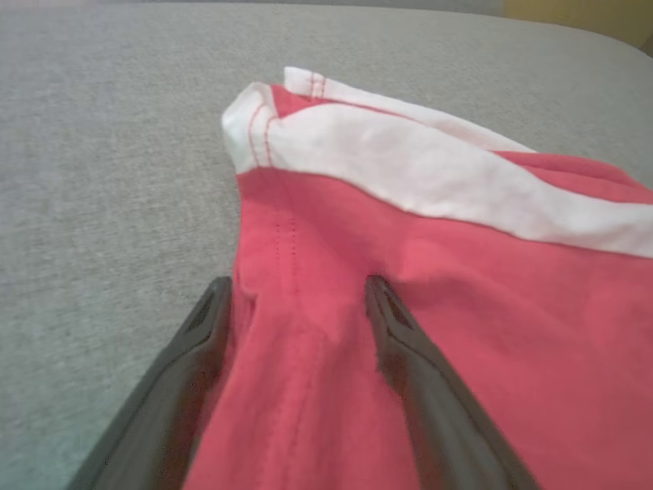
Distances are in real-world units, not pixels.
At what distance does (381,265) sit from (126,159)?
0.10m

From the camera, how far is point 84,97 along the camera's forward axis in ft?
0.43

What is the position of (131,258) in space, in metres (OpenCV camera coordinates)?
(-0.060, 0.004, 0.097)

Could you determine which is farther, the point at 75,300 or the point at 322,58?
the point at 322,58

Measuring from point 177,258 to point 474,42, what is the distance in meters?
0.30

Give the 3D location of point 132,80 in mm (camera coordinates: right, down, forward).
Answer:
(-88, -75, 144)

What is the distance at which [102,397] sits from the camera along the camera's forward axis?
2.99 inches

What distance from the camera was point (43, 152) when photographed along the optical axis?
10.9cm

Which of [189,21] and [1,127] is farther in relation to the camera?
[189,21]

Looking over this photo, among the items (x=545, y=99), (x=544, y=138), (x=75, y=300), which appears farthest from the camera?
(x=545, y=99)

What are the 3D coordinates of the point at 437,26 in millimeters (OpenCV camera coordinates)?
(90, -179, 283)

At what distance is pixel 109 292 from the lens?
3.53 inches

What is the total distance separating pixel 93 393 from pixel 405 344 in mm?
78

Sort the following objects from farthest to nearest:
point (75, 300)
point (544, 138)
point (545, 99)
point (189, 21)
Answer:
point (545, 99) > point (544, 138) > point (189, 21) > point (75, 300)

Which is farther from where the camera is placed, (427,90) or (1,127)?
(427,90)

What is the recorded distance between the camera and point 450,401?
64 mm

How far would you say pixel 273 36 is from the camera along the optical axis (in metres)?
0.20

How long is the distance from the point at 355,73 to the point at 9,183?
0.571 ft

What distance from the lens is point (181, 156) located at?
0.409ft

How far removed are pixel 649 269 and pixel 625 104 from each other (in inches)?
8.83

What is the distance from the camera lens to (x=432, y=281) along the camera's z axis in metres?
0.10

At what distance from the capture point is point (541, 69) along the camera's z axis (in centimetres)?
28.2
